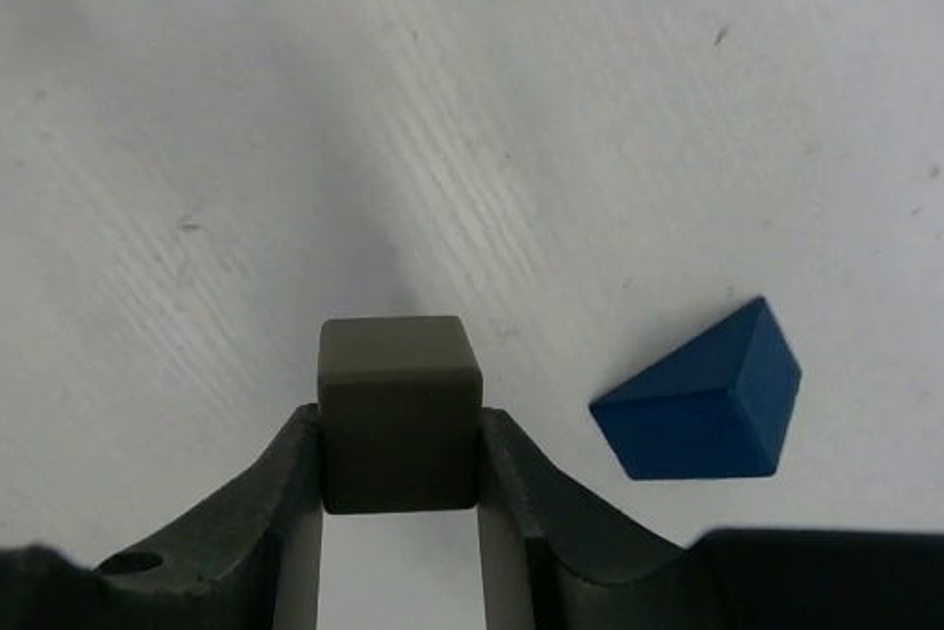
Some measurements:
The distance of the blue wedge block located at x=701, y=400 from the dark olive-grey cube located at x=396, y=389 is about 9cm.
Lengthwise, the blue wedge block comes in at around 6cm.
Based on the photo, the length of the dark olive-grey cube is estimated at 4cm.
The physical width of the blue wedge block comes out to 4cm.
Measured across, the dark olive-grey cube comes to 3cm.
